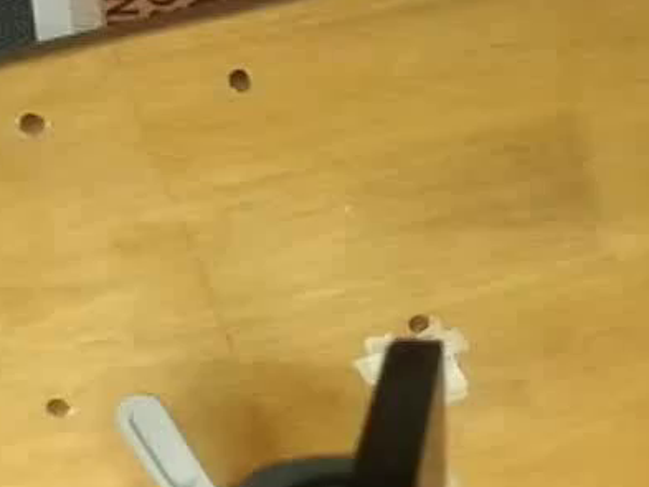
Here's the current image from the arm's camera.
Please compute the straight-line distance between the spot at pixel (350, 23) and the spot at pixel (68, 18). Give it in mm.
458mm
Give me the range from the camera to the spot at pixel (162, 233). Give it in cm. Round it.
51cm
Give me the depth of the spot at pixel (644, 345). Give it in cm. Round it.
53cm
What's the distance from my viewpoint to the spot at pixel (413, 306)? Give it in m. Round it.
0.52m
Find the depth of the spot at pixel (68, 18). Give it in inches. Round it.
35in
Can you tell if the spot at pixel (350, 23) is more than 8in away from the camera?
Yes
